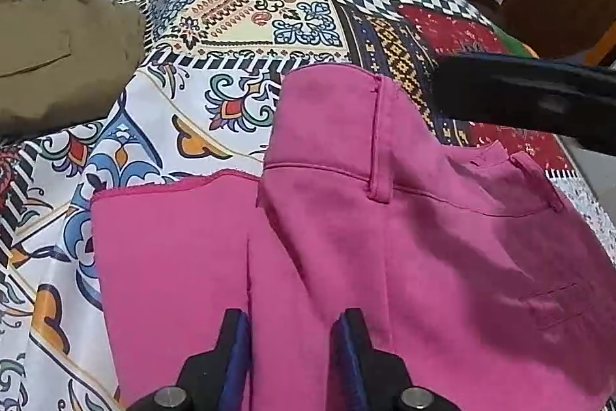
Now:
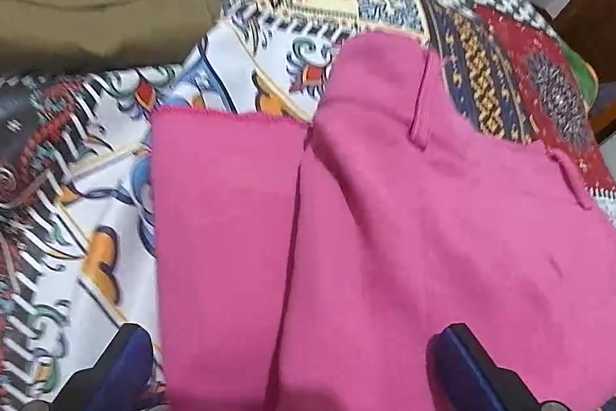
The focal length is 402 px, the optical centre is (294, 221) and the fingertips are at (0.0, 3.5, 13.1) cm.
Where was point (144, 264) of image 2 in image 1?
[86, 315]
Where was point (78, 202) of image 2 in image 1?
[26, 262]
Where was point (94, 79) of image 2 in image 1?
[27, 144]
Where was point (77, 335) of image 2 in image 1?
[32, 384]
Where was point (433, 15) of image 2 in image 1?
[351, 27]
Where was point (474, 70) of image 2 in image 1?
[398, 75]
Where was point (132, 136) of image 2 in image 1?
[69, 193]
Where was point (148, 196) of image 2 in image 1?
[83, 251]
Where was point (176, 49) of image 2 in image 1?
[102, 102]
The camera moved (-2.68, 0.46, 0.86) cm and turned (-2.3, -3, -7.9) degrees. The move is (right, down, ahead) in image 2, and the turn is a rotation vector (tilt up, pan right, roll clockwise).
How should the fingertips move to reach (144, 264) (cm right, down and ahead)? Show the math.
In image 1: (86, 315)
Lens distortion: too large to triangulate
Estimated depth ≈ 15.1 cm
Right of the camera ≈ -6.0 cm
Down from the camera ≈ 1.7 cm
From the fingertips = (right, down, depth) - fingertips = (-6.0, 1.7, 15.1) - (0.0, 3.5, 13.1) = (-6.0, -1.8, 2.0) cm
Would closing now pinch that exact spot? no
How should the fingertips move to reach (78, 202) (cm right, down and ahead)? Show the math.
In image 1: (26, 262)
Lens distortion: too large to triangulate
Estimated depth ≈ 17.2 cm
Right of the camera ≈ -10.3 cm
Down from the camera ≈ -0.9 cm
From the fingertips = (right, down, depth) - fingertips = (-10.3, -0.9, 17.2) - (0.0, 3.5, 13.1) = (-10.3, -4.4, 4.1) cm
Would closing now pinch that exact spot? no
